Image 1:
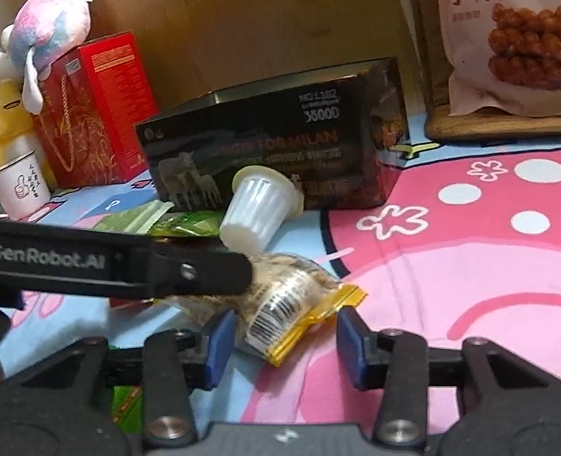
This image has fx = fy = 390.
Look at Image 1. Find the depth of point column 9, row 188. 48.5 centimeters
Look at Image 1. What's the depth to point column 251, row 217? 22.7 centimeters
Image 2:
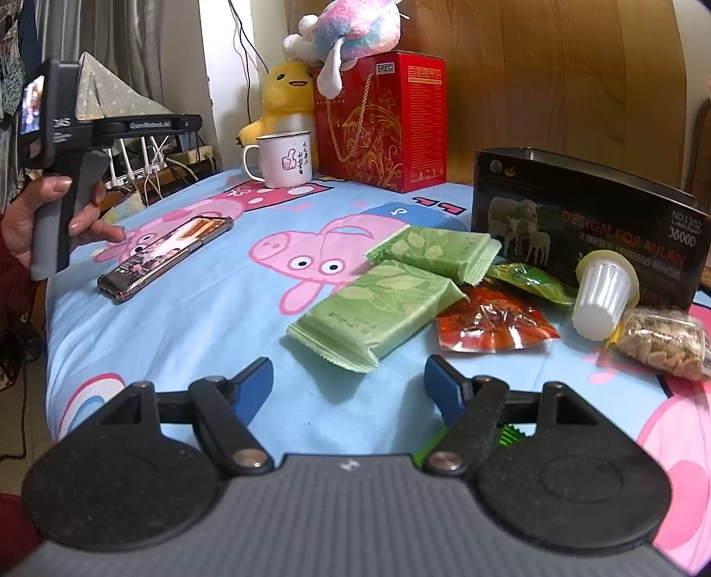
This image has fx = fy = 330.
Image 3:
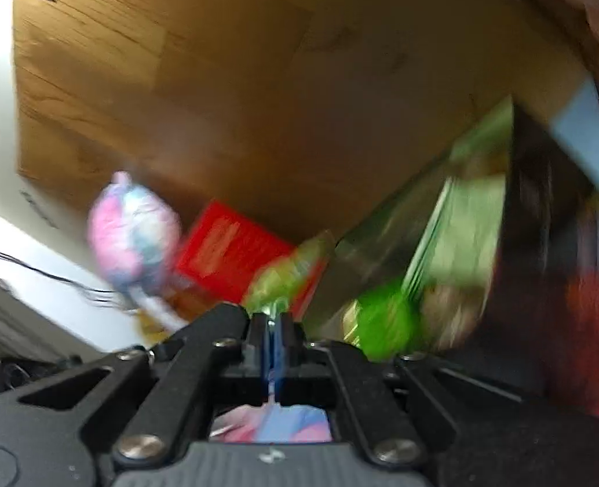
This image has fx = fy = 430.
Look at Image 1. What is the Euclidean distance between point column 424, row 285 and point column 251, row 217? 10.5 centimeters
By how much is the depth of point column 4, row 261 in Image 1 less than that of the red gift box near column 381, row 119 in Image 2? 31.6 centimeters
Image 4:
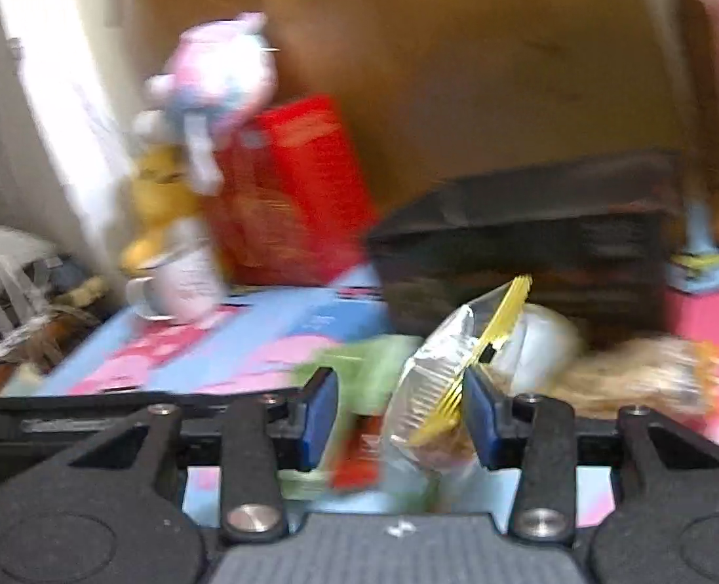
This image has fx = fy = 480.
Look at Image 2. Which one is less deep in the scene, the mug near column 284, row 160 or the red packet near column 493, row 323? the red packet
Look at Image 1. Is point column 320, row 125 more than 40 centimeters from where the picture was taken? no
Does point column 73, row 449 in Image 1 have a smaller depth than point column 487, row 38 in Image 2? yes
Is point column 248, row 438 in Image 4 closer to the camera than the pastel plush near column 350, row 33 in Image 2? yes
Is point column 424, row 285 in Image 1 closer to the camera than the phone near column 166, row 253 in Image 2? yes
